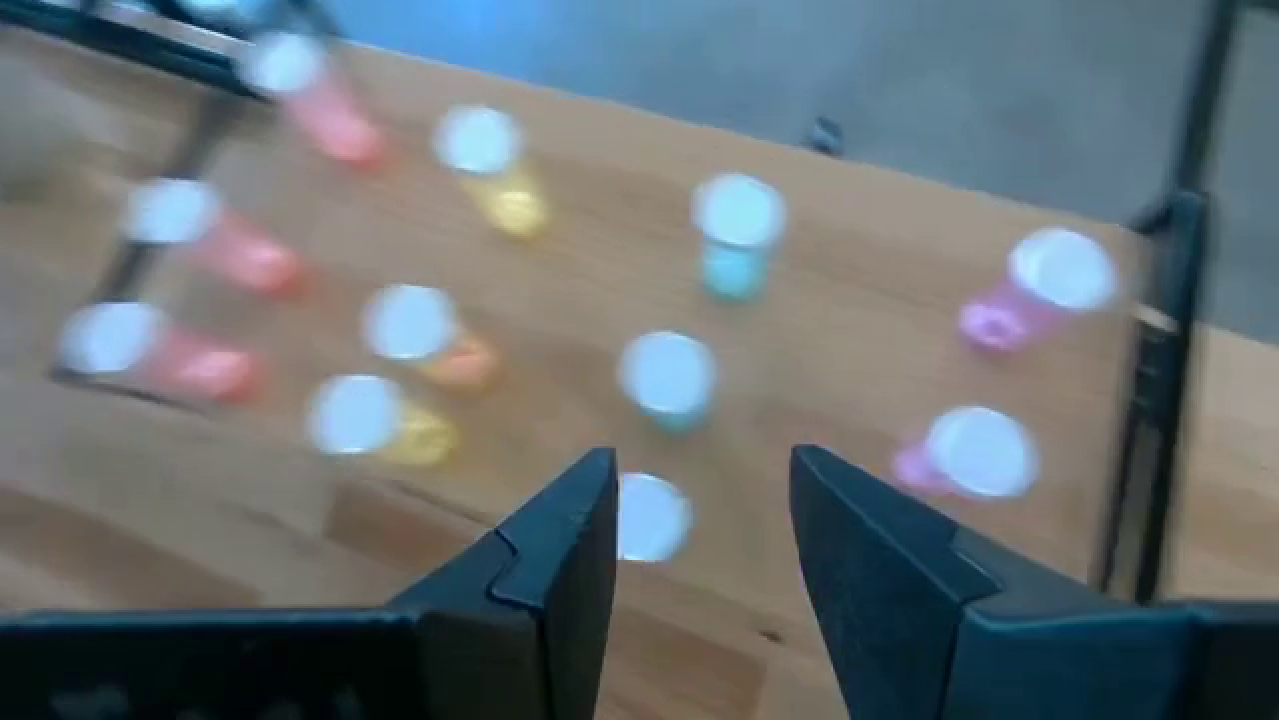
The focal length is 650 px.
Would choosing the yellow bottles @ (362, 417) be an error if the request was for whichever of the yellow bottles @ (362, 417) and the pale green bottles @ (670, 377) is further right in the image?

yes

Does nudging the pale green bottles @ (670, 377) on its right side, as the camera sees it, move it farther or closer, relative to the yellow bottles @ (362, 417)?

closer

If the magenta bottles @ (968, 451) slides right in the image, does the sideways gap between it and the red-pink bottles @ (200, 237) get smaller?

no

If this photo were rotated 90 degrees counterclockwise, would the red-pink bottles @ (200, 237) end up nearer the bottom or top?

bottom

